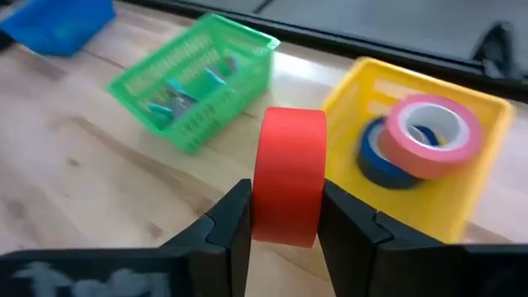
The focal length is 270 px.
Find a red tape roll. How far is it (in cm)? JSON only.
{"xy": [290, 176], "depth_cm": 9.4}
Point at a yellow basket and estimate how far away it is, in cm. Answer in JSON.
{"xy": [462, 197], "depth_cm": 16.9}
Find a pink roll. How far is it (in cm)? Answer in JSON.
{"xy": [431, 136], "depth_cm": 21.0}
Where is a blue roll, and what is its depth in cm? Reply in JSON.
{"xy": [381, 157], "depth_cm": 20.7}
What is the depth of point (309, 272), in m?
0.202
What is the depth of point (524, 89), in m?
0.247
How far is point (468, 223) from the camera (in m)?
0.205
